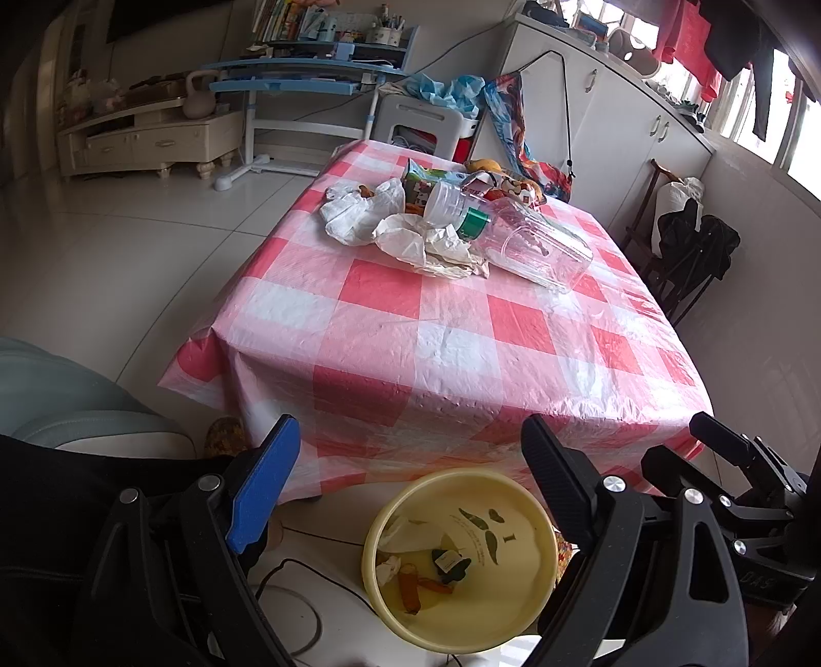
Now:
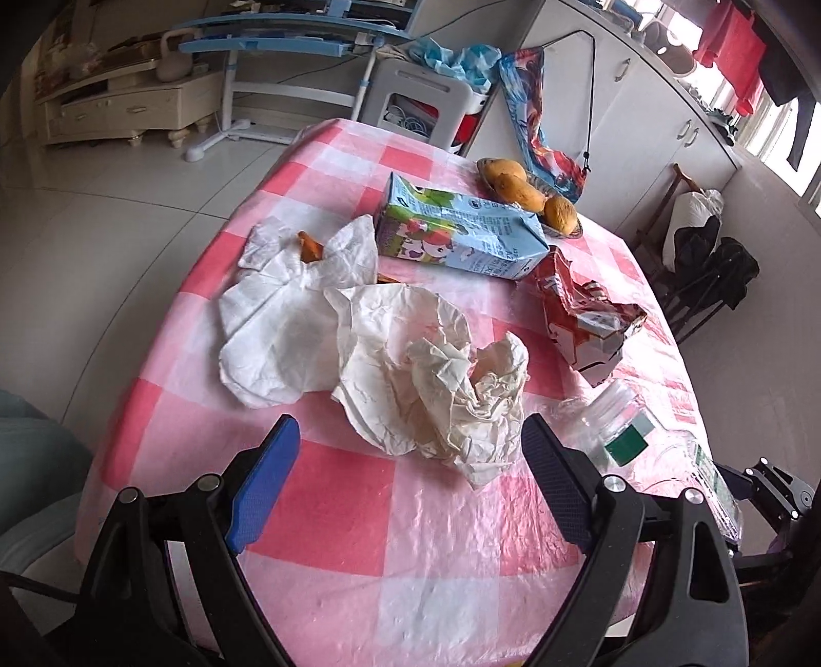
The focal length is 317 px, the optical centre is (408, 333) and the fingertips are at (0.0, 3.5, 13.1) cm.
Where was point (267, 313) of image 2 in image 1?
[349, 213]
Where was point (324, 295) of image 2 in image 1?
[376, 210]
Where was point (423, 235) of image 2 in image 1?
[428, 189]
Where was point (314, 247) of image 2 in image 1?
[369, 191]
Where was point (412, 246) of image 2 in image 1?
[422, 197]
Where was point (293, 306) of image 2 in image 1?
[361, 212]
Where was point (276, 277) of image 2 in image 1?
[350, 201]
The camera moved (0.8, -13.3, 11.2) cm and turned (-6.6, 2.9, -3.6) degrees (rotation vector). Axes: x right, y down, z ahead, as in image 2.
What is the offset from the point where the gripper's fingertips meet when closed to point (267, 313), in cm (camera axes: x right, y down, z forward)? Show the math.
Same point in image 1: (349, 213)
Lens distortion: too large to triangulate
Depth by eye ≈ 14.1 cm
Right of the camera ≈ -6.8 cm
Down from the camera ≈ -0.9 cm
Offset = (right, down, depth) - fingertips = (-6.8, -0.9, 14.1) - (0.0, 3.5, 13.1) = (-6.8, -4.4, 1.0) cm
Between the fingers? no
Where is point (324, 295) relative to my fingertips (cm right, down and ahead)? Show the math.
Same point in image 1: (376, 210)
Lens distortion: too large to triangulate
Depth by eye ≈ 15.7 cm
Right of the camera = (x - centre x) × depth / focal length = (324 - 408) × 15.7 / 317 = -4.2 cm
Down from the camera = (y - centre y) × depth / focal length = (295 - 333) × 15.7 / 317 = -1.9 cm
Offset = (right, down, depth) - fingertips = (-4.2, -1.9, 15.7) - (0.0, 3.5, 13.1) = (-4.2, -5.4, 2.6) cm
Between the fingers? no
